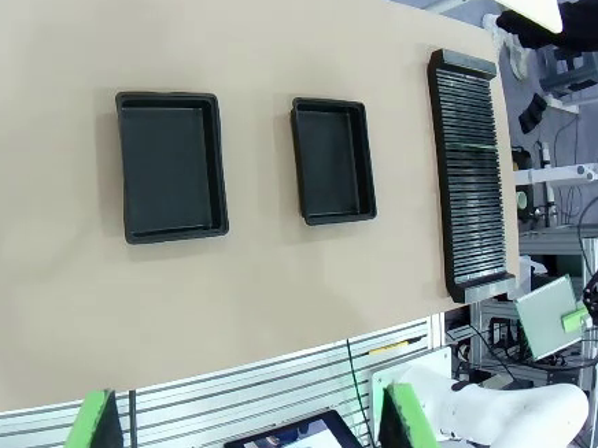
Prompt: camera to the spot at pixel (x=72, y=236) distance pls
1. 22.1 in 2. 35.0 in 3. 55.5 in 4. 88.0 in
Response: 1

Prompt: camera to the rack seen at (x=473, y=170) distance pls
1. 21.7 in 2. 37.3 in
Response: 2

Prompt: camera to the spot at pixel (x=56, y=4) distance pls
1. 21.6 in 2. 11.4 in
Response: 1

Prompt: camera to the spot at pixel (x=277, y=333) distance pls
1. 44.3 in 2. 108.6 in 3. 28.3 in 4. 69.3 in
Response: 3

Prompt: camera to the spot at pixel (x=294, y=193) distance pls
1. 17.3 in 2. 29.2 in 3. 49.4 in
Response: 2

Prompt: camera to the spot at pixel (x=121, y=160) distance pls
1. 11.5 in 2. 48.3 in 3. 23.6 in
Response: 3

